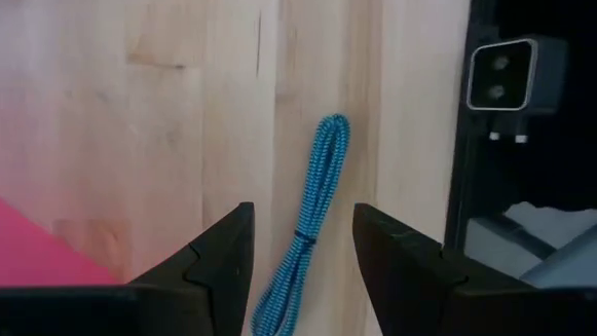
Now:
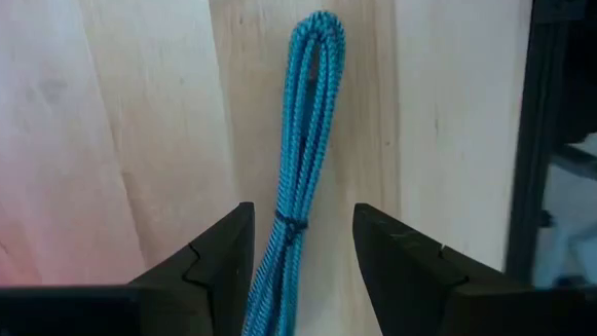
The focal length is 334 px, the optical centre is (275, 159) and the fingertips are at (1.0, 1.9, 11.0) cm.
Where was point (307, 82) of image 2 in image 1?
[327, 153]
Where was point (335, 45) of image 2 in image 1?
[345, 135]
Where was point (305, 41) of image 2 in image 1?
[328, 131]
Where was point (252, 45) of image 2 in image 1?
[296, 126]
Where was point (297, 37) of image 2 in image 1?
[323, 127]
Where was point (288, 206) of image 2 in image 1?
[305, 227]
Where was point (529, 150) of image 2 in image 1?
[456, 211]
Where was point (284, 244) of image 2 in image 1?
[300, 252]
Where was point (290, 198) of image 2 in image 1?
[307, 223]
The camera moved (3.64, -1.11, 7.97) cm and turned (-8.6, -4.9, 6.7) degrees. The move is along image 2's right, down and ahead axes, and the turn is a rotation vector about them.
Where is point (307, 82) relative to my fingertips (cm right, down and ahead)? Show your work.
Match in image 1: (327, 153)
Lens distortion: small
Corrected for the turn = (327, 153) rotated by (8.6, 4.9, -6.7) degrees = (354, 94)
Disparity in x = 354 - 307 = 47 px
Pixels from centre = 354 - 275 = 79 px
Depth = (focal length * move right - pixels from centre * move ahead) / disparity = (334 * 3.64 - 79 * 7.97) / 47 = (1215.76 - 629.63) / 47 = 586.13 / 47 = 12.5 cm
Right of the camera = (x - centre x) * depth / focal length = (307 - 275) * 12.5 / 334 = 1.2 cm
Down from the camera = (y - centre y) * depth / focal length = (82 - 159) * 12.5 / 334 = -2.9 cm
Offset = (right, down, depth) - fingertips = (1.2, -2.9, 12.5) - (1.0, 1.9, 11.0) = (0.2, -4.8, 1.5) cm
Between the fingers? no
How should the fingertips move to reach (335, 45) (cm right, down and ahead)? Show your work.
Match in image 1: (345, 135)
Lens distortion: small
Corrected for the turn = (345, 135) rotated by (8.6, 4.9, -6.7) degrees = (371, 72)
Disparity in x = 371 - 335 = 36 px
Pixels from centre = 371 - 275 = 96 px
Depth = (focal length * move right - pixels from centre * move ahead) / disparity = (334 * 3.64 - 96 * 7.97) / 36 = (1215.76 - 765.12) / 36 = 450.64 / 36 = 12.5 cm
Right of the camera = (x - centre x) * depth / focal length = (335 - 275) * 12.5 / 334 = 2.2 cm
Down from the camera = (y - centre y) * depth / focal length = (45 - 159) * 12.5 / 334 = -4.3 cm
Offset = (right, down, depth) - fingertips = (2.2, -4.3, 12.5) - (1.0, 1.9, 11.0) = (1.2, -6.2, 1.5) cm
Between the fingers? no
